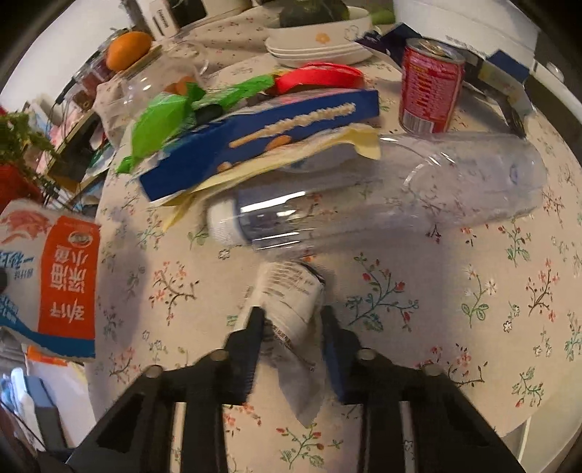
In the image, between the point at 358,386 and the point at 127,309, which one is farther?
the point at 127,309

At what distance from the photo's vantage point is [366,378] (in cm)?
7.0

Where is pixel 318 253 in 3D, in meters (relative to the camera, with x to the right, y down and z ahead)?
(0.017, -0.001, 0.146)

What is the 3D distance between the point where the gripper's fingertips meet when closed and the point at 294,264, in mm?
31

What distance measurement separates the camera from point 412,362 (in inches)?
4.34

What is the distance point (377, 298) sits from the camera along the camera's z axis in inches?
5.06

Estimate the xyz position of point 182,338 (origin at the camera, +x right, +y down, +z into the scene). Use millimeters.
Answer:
(-83, 63, 147)

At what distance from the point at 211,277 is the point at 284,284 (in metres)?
0.065

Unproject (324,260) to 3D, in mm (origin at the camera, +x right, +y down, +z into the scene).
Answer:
(21, 3, 144)

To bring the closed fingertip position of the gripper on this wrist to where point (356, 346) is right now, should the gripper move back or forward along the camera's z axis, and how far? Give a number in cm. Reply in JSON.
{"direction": "back", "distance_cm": 4.1}

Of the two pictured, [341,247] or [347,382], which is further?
[341,247]

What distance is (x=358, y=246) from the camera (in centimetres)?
14.2

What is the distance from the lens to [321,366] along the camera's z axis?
12.2 cm

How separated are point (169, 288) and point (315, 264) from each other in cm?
11.9

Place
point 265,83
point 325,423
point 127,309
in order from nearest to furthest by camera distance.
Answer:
1. point 325,423
2. point 265,83
3. point 127,309

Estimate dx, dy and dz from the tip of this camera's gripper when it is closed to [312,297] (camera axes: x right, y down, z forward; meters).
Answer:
(0.010, -0.014, -0.007)

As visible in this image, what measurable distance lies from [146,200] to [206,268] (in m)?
0.131

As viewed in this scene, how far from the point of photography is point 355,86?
0.468ft

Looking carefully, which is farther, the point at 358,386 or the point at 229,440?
the point at 229,440

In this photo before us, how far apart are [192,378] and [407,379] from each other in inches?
3.07

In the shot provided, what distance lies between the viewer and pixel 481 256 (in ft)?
0.383

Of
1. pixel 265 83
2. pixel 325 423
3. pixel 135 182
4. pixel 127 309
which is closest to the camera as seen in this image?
pixel 325 423

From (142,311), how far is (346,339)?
0.174 metres

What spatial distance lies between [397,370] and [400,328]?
0.056m

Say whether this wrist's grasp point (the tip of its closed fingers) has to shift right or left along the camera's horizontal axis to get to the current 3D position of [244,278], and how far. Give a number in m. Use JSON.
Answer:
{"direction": "left", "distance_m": 0.034}

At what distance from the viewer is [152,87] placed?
0.699 feet

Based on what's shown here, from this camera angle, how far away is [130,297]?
17.1 cm
